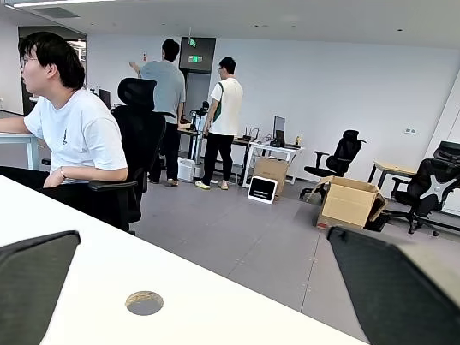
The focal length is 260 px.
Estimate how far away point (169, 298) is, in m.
0.368
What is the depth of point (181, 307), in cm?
35.4
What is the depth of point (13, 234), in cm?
46.7
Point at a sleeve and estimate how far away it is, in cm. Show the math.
Position in the image: (101, 133)
Endpoints: (98, 118), (110, 169)
Apparent span = √((110 − 98)² + (169 − 118)²) = 52 px
True span ≈ 20.0 cm
Depth = focal length × true span / apparent span = 260 × 20.0 / 52 = 100.0 cm
